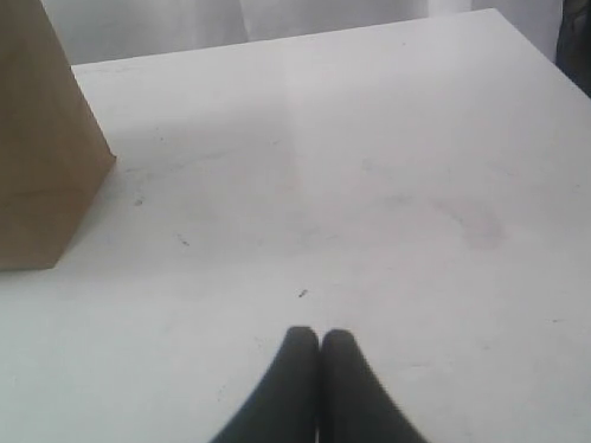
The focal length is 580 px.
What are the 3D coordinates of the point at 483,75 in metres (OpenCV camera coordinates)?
(0.182, -0.142, 0.560)

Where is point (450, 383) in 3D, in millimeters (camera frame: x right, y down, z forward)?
(76, 79, 284)

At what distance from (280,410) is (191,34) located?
768mm

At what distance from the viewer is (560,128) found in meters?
0.458

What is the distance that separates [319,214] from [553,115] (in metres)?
0.222

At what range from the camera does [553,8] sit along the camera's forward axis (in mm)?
749

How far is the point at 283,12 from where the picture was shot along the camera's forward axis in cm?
77.4

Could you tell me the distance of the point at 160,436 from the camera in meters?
0.289

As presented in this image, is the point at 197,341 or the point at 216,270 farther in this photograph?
the point at 216,270

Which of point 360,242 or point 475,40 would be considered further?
point 475,40

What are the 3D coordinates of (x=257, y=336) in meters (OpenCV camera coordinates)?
(-0.021, 0.065, 0.330)

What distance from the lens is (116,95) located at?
2.183ft

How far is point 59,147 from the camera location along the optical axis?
0.425 metres

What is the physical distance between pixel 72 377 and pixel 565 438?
9.94 inches

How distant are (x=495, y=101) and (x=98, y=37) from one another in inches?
20.84

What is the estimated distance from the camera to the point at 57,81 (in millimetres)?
418

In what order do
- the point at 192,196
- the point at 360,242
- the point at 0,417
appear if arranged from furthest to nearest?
the point at 192,196 → the point at 360,242 → the point at 0,417

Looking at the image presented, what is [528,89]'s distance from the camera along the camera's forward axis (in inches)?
20.49

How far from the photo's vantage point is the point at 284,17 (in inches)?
30.58

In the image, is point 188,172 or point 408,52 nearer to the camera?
point 188,172

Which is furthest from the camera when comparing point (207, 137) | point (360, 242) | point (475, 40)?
point (475, 40)

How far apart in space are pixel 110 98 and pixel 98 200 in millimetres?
219

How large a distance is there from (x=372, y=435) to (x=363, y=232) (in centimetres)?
31.5
